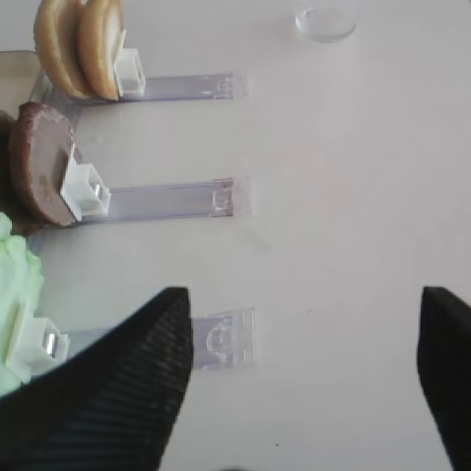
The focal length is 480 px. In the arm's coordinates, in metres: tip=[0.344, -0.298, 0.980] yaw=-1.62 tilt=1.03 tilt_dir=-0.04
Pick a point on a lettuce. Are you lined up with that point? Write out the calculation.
Lettuce: pixel (8, 284)
Where the gripper would land if lowered straight down: (305, 462)
Error right in the image ≈ -0.156 m
Error up in the image ≈ 0.072 m
Image right, in the arm's axes = (cos(yaw), sin(yaw)) = (cos(-1.62), sin(-1.62)) = (-0.049, -0.999)
Image up, in the arm's axes = (-sin(yaw), cos(yaw)) = (0.999, -0.049)
Move = error right · image right + error up · image up = -0.156 · (-0.049, -0.999) + 0.072 · (0.999, -0.049) = (0.080, 0.152) m
Goal = tip + move = (0.344, -0.298) + (0.080, 0.152) = (0.424, -0.146) m
Length of the move = √(0.080² + 0.152²) = 0.172 m
Lined up (within 0.02 m)? 0.172 ≥ 0.02, so no
